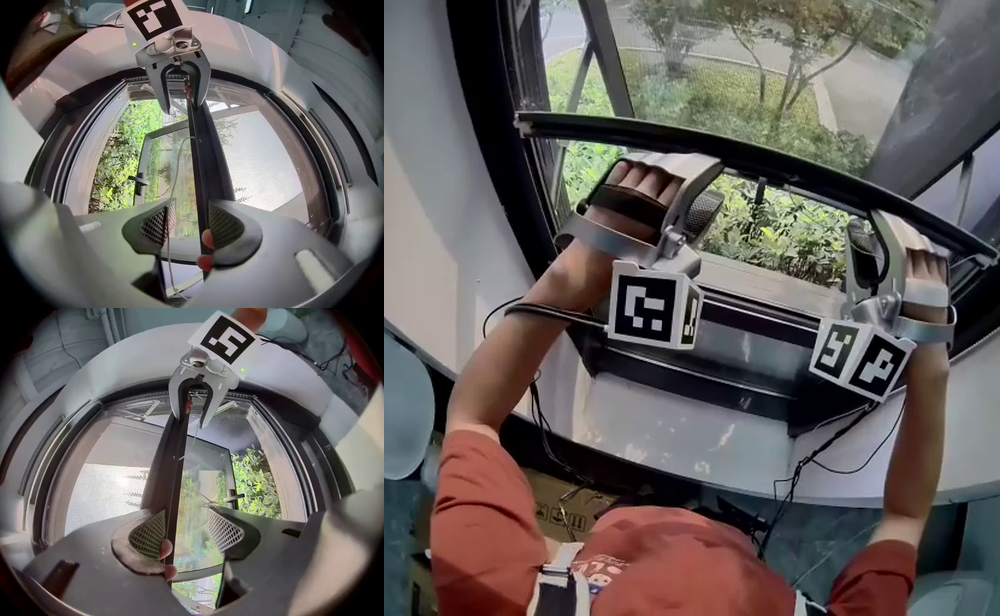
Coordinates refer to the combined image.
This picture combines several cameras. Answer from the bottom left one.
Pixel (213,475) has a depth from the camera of 19.9 inches.
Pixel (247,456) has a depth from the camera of 21.4 inches.
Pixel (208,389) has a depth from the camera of 5.5 inches.
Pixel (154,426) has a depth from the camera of 17.6 inches.
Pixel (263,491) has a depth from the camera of 15.5 inches.
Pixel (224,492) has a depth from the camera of 18.8 inches.
